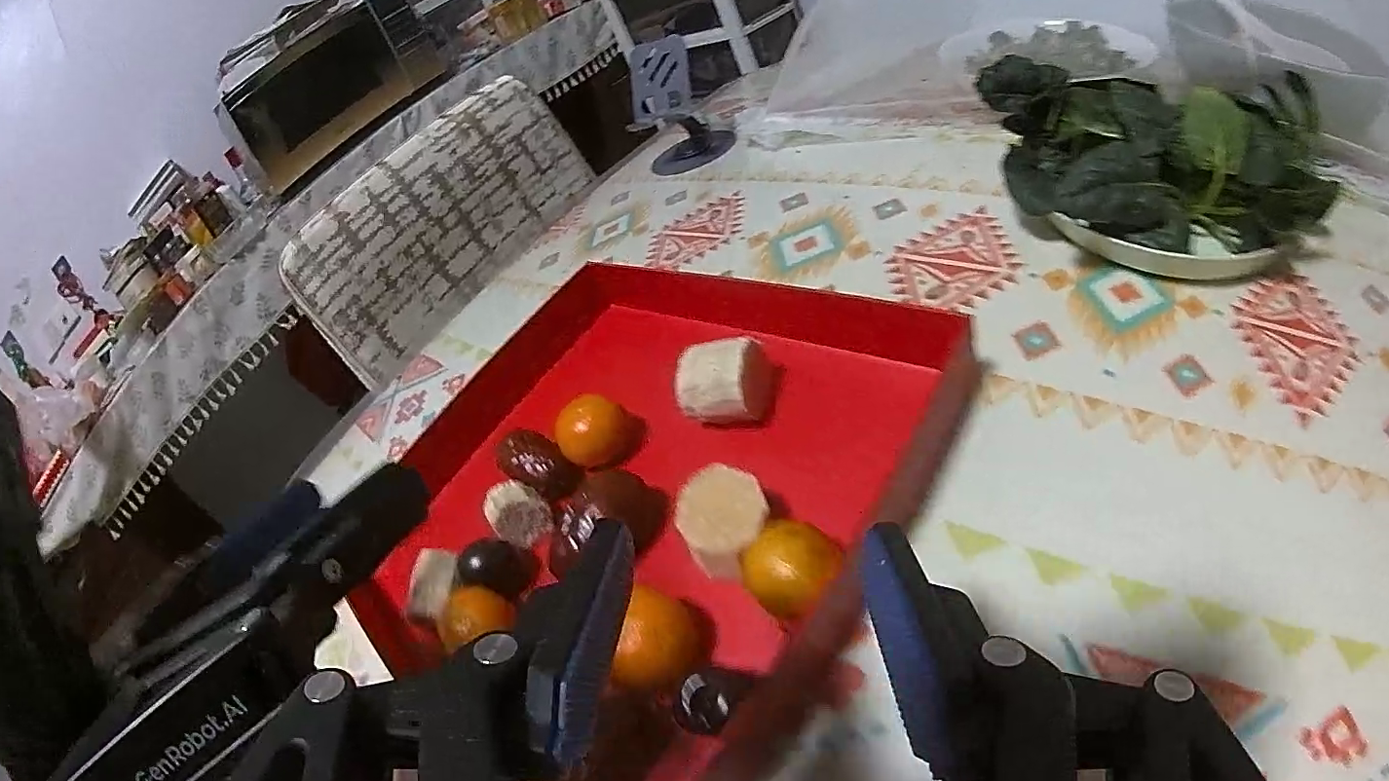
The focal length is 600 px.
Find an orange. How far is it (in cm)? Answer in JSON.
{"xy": [788, 566], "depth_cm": 17.2}
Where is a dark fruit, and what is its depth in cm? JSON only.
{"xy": [496, 566], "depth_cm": 21.8}
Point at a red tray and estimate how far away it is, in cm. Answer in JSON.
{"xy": [875, 377], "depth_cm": 24.9}
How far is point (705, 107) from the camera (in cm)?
60.7
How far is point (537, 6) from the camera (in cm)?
125.9
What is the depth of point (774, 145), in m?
0.461
